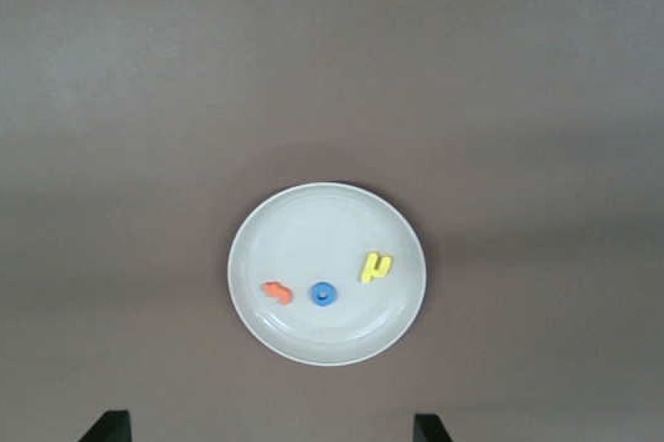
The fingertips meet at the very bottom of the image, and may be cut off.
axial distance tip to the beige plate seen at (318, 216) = 0.330 meters.
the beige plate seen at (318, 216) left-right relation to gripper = Right.
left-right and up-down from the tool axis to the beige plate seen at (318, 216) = Right 0.024 meters / up 0.055 meters.
